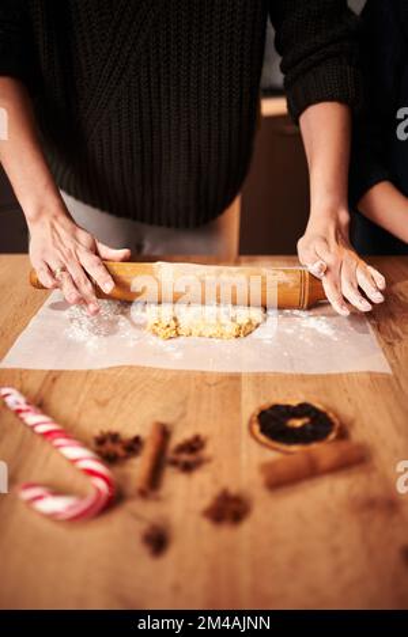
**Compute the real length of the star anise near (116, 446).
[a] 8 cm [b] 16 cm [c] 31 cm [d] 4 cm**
d

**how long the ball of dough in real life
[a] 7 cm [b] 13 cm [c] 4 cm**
b

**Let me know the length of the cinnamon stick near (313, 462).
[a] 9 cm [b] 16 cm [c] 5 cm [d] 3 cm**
a

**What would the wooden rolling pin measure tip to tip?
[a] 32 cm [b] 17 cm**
a

